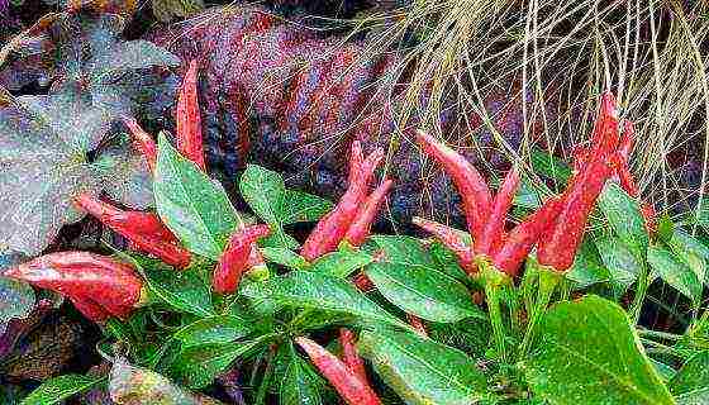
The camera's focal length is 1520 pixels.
[request] The surface at column 391, row 146 vs the green leaf at column 319, row 295: how much deeper into the scene is the first? Measure in cm. Tell me briefly.
[reply] Roughly 12.8 centimetres.
[request] Of the surface at column 484, row 76 and the red chili pepper at column 583, row 191, which has the smaller depth? Answer in a sentence.
[reply] The red chili pepper at column 583, row 191 is closer to the camera.
[request] Less than 70 centimetres from the camera: is that where the plant stem at column 494, row 304 is? Write 1 for yes and 0 for no.
[reply] 1
[request] Work out how far the red chili pepper at column 583, row 191 is from the green leaf at column 319, row 295. Measure in cm. Tell me briefly.
[reply] Around 8.1 centimetres, point to point.
[request] Distance, the plant stem at column 494, row 304 to the surface at column 577, row 113? Measure in cm. Tell me briefly.
[reply] Somewhere around 14.7 centimetres.
[request] Work out how far the surface at column 257, row 48 is from the surface at column 484, row 76. Measure in cm. Tell me briefly.
[reply] About 8.9 centimetres.
[request] Could you check if the surface at column 577, row 113 is closer to the camera than 100 centimetres? Write 1 for yes and 0 for no.
[reply] 1
[request] Tell me the distance from the camera to the surface at column 257, row 48. Measure in cm. Tell me briefly.
[reply] Around 59.2 centimetres.
